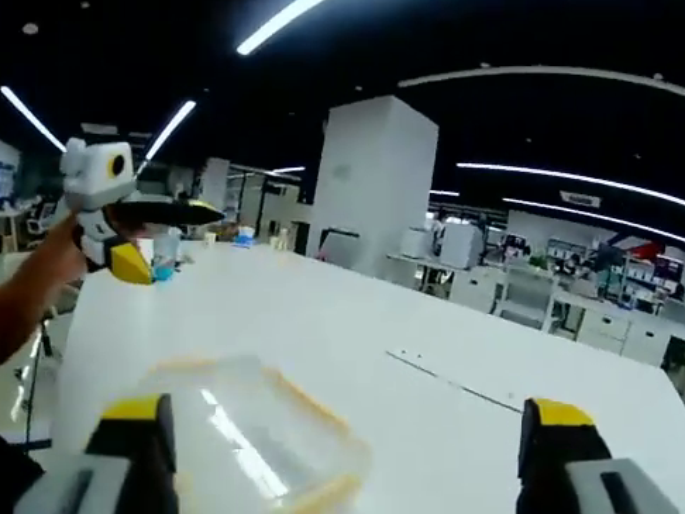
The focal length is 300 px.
Is the distance from the camera to the point at column 245, row 461 greater than the distance to the point at column 455, row 228?
Answer: no
Camera distance of the point at column 427, row 249, in metres?
Answer: 2.89
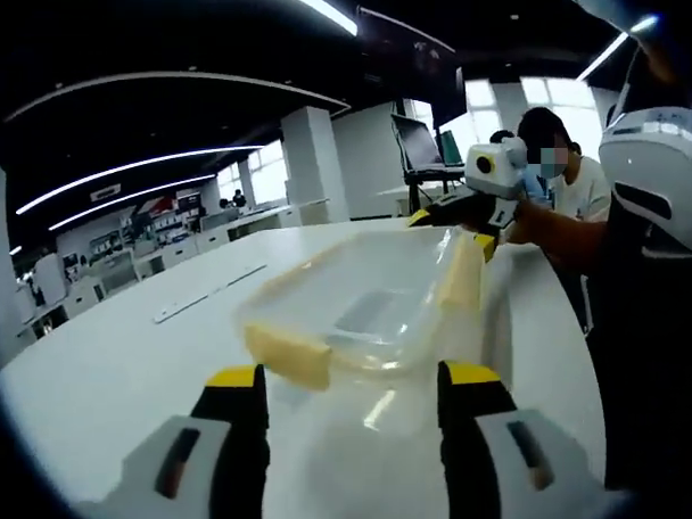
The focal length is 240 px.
Is the distance from the camera to the point at column 246, row 149 greater than the distance to the point at column 213, row 240?
Answer: yes
Camera distance of the point at column 412, row 427, in metres?
Answer: 0.12
